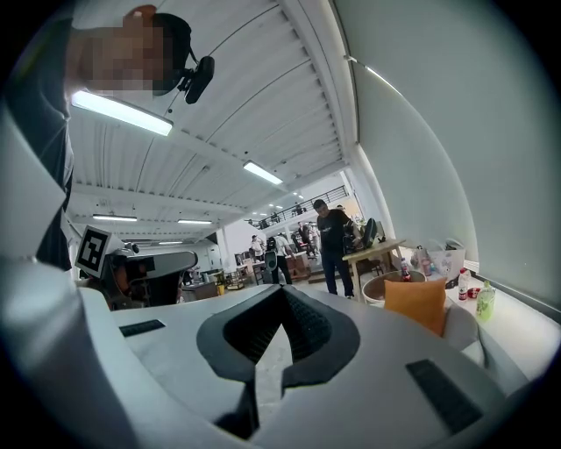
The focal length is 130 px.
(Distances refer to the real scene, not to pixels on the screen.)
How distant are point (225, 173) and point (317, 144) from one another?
2.060 metres

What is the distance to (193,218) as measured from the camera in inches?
164.79

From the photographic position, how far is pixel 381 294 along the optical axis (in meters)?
1.152

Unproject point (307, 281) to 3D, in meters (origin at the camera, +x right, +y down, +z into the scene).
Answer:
(0.680, 1.616, 3.345)

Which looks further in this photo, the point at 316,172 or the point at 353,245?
the point at 316,172

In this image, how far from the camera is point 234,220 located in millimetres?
4824

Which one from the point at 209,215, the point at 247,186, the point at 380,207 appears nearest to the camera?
the point at 380,207

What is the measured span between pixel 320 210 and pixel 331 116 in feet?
5.527

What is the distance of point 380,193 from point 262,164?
2.413 m

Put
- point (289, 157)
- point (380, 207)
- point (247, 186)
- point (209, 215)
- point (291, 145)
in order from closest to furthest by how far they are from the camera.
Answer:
point (380, 207), point (291, 145), point (289, 157), point (247, 186), point (209, 215)

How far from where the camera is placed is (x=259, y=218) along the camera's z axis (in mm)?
4931

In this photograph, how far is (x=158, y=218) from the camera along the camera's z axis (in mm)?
3468

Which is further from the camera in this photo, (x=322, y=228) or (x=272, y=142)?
(x=272, y=142)

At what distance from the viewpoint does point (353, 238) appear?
164.2 centimetres

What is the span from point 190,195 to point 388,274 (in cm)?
416.6

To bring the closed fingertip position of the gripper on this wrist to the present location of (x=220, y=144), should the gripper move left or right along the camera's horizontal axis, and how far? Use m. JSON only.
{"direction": "left", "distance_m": 0.991}

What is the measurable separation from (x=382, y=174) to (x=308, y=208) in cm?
335.3

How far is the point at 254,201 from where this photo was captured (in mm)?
4510

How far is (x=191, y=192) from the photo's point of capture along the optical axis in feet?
9.404

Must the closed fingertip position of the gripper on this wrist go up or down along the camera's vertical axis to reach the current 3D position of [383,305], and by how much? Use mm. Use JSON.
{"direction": "down", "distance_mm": 525}

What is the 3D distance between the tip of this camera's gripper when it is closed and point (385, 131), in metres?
1.826

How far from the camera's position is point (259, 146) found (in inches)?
86.07

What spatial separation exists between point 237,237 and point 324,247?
3803 millimetres

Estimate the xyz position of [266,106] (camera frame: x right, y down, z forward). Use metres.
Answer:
(-0.215, -1.550, 1.460)

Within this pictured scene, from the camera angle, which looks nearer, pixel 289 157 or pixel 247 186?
pixel 289 157

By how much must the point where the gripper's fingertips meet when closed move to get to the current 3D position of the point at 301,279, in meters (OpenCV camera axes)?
(0.559, 1.626, 3.498)

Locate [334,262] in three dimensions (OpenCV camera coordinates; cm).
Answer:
(73.9, 58.8, 174.9)
